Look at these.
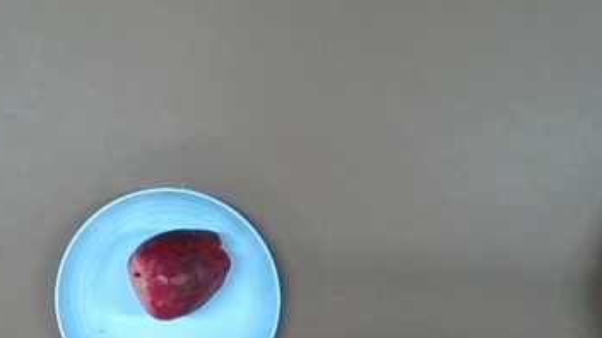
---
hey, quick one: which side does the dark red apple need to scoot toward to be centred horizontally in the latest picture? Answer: Right.
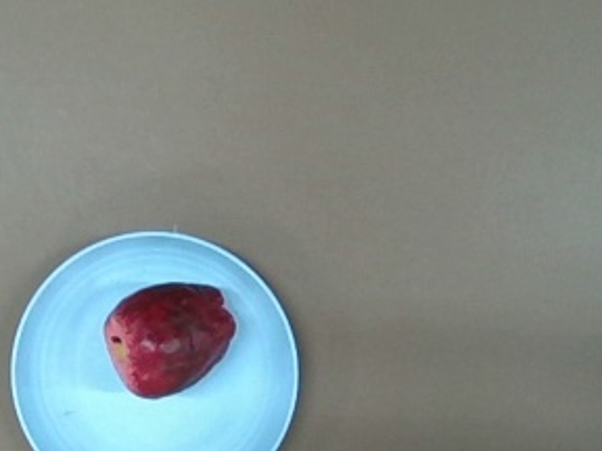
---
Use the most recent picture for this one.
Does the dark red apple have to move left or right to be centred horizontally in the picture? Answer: Right.
